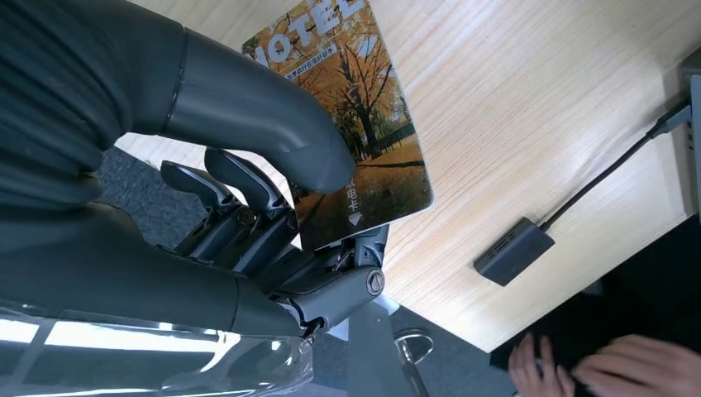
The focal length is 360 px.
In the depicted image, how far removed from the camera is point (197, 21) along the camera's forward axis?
7.78 inches

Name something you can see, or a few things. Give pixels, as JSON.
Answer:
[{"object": "hotel key card", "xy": [356, 123]}]

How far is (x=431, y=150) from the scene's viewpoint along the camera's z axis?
0.269m

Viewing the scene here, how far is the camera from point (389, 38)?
0.708 ft
